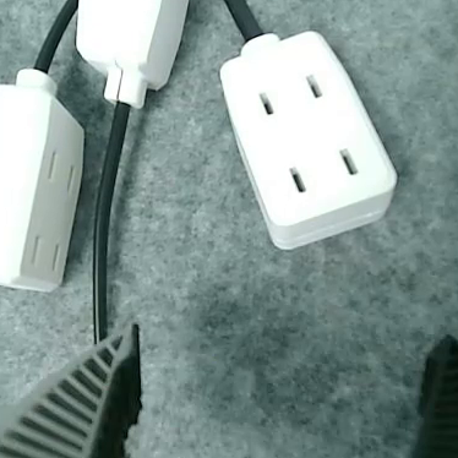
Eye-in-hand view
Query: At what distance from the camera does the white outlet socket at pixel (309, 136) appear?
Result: The range from the camera to the white outlet socket at pixel (309, 136) is 5.0 inches.
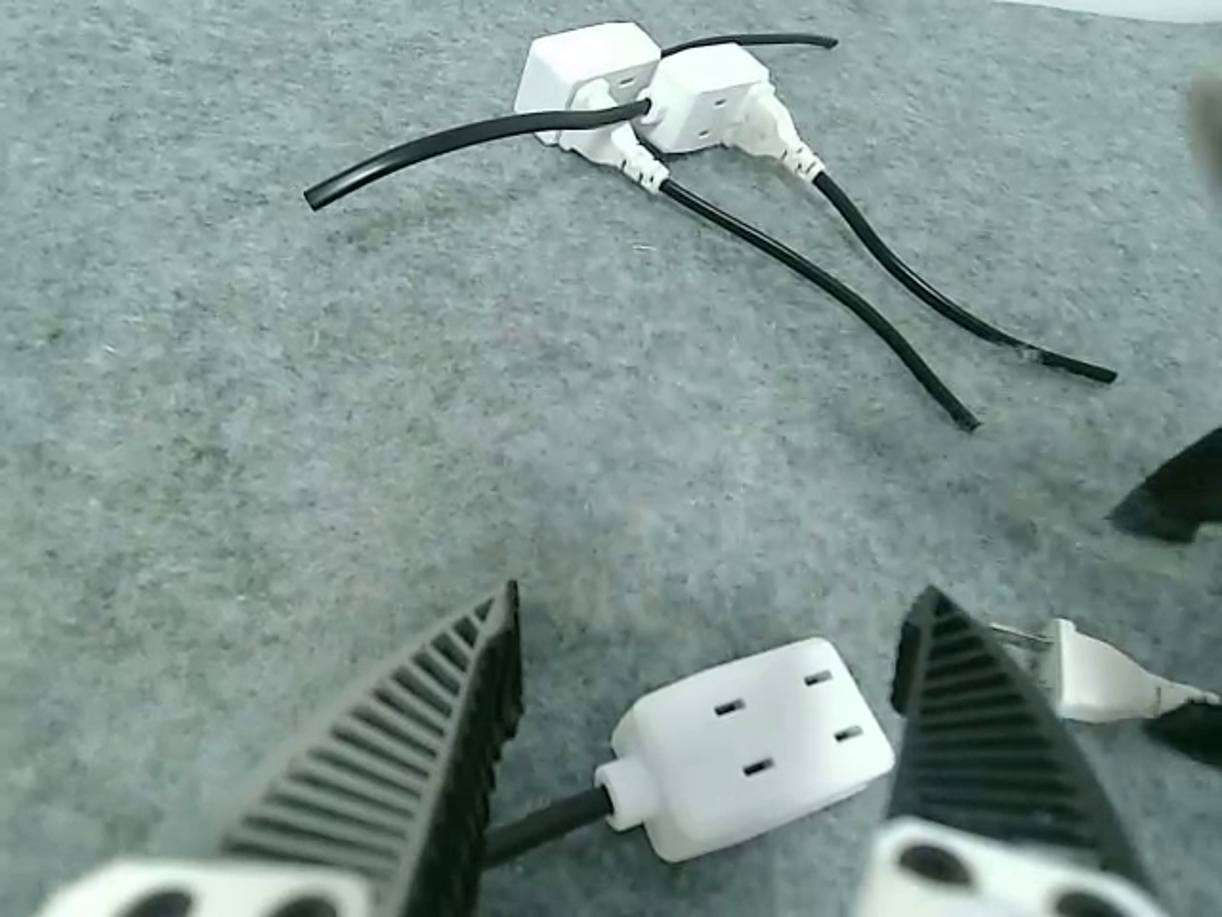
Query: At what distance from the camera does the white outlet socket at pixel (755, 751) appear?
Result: The range from the camera to the white outlet socket at pixel (755, 751) is 6.5 inches.
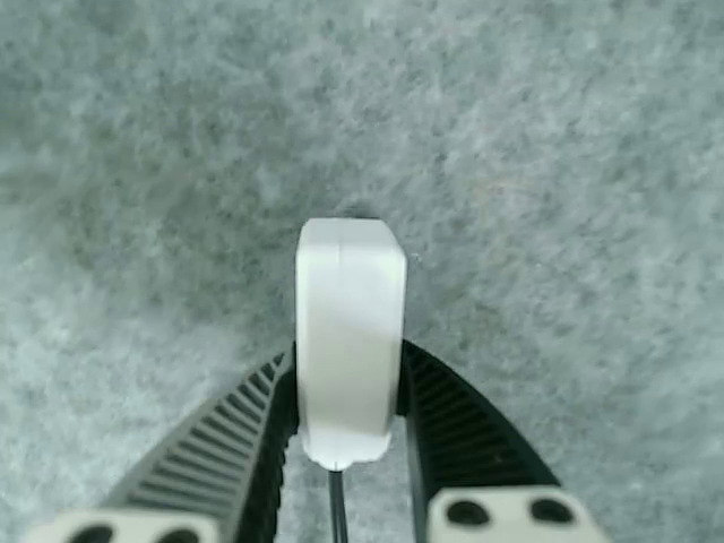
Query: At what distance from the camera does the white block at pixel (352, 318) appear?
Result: The range from the camera to the white block at pixel (352, 318) is 4.1 inches.
